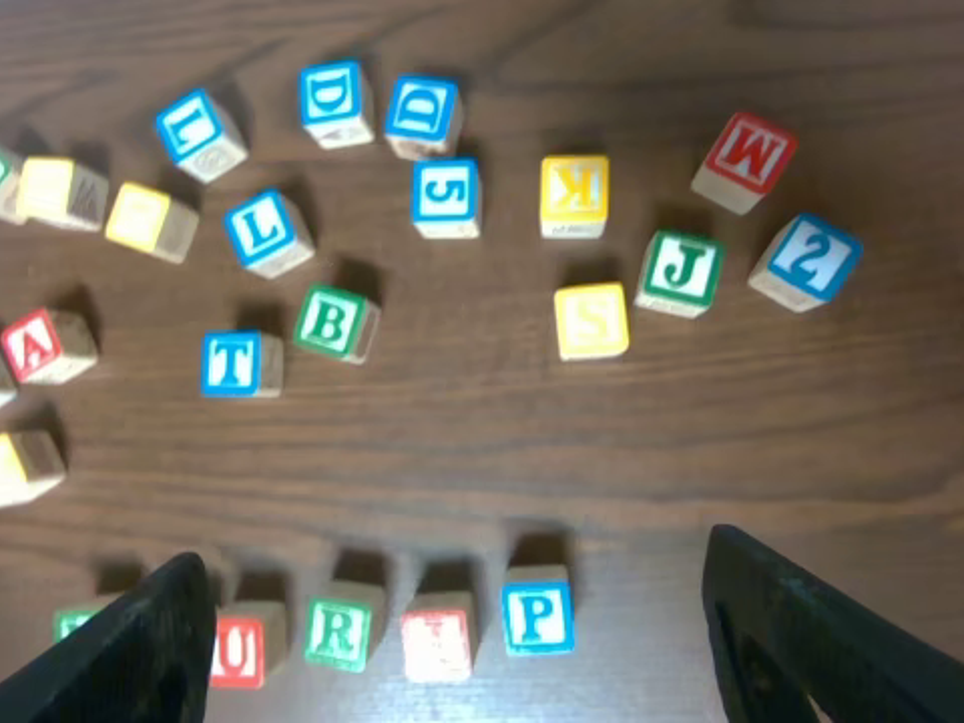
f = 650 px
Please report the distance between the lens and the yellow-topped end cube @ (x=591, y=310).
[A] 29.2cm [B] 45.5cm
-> [A] 29.2cm
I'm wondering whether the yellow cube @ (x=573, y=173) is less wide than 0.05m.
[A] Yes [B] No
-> [A] Yes
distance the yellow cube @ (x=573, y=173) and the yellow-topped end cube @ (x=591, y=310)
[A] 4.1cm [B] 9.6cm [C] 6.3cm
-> [C] 6.3cm
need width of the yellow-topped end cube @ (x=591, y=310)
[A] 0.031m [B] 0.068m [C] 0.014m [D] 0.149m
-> [A] 0.031m
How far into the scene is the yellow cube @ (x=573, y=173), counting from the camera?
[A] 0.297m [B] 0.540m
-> [A] 0.297m
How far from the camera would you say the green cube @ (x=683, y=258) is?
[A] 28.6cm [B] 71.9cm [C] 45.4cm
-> [A] 28.6cm
